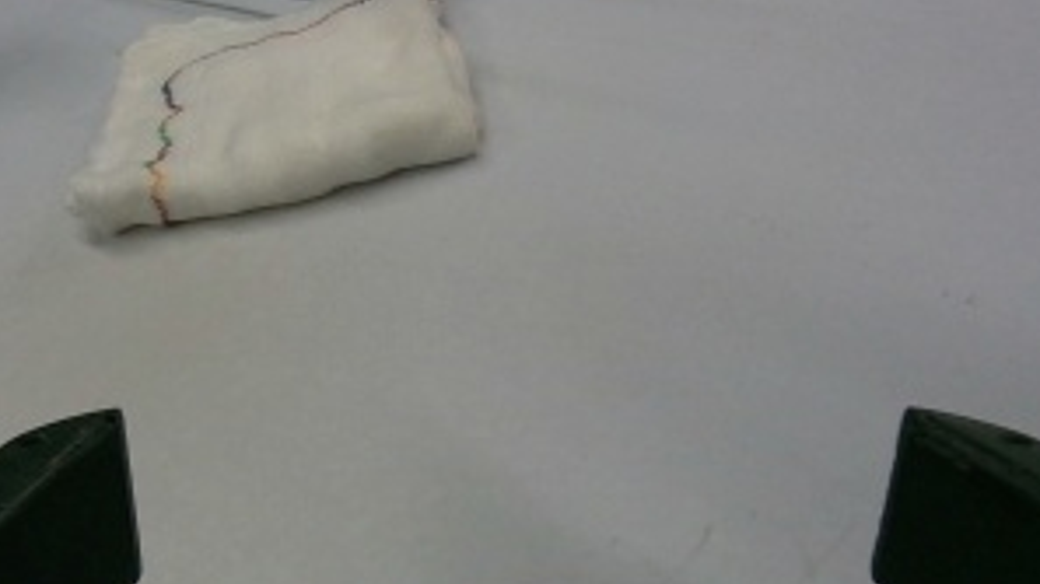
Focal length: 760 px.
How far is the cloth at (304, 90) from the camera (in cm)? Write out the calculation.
True size ≈ 14.2 cm
Edges: (91, 149), (459, 49)
Size in pixels = sqrt((459 - 91)^2 + (149 - 49)^2) = 381 px
Depth = focal length * true size / size in pixels = 760 * 14.2 / 381 = 28.3 cm
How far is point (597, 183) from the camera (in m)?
0.22
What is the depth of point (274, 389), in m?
0.20
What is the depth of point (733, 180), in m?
0.21
